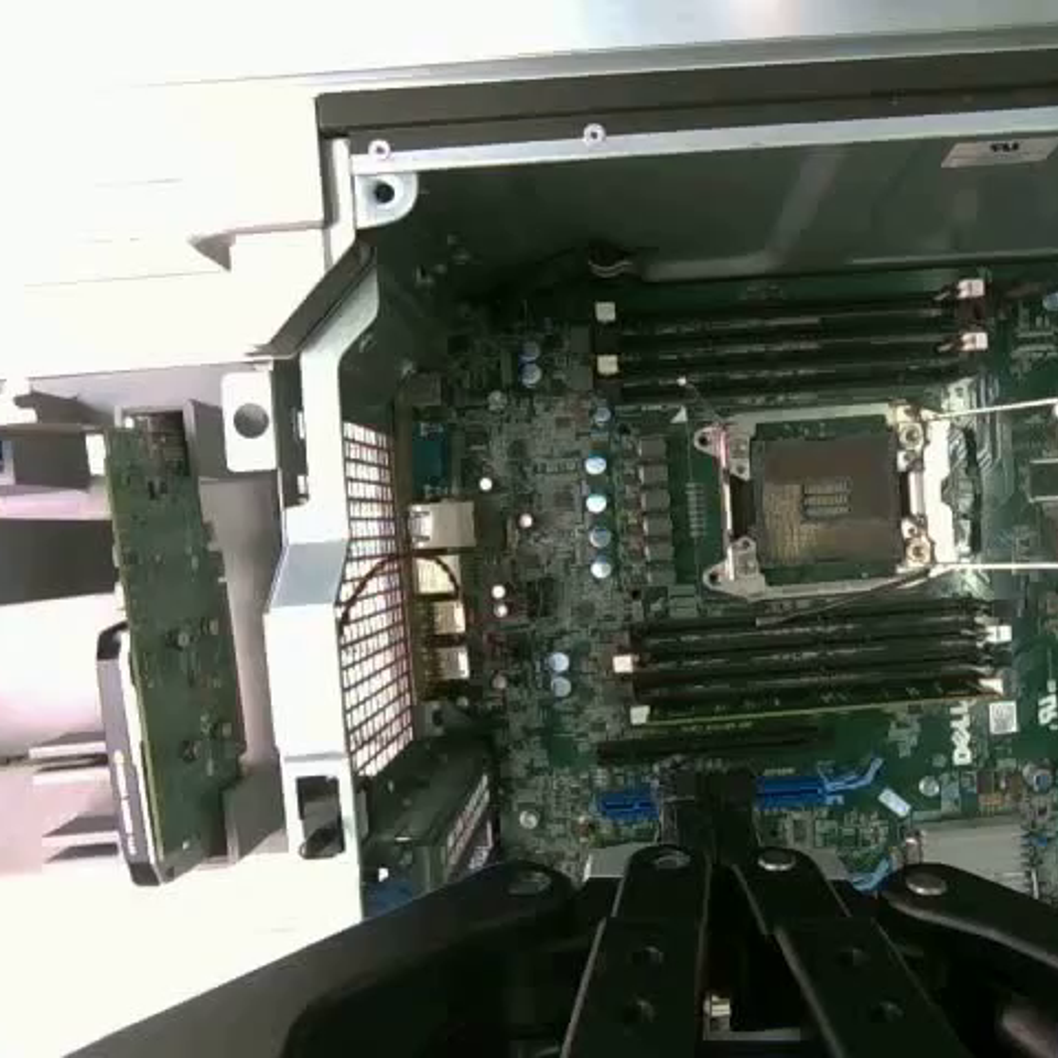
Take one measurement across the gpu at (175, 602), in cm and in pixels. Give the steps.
Physical size: about 16.3 cm
Edge pixels: (163, 413), (192, 866)
Size in the image = sqrt((192 - 163)^2 + (866 - 413)^2) = 454 px
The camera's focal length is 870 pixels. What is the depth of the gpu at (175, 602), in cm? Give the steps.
Distance = focal length * physical size / size in the image = 870 * 16.3 / 454 = 31.2 cm
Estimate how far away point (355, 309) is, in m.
0.214
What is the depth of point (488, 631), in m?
0.347
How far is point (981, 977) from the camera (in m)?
0.093
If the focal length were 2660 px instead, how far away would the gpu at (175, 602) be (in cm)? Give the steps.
Distance = focal length * physical size / size in the image = 2660 * 16.3 / 454 = 95.5 cm
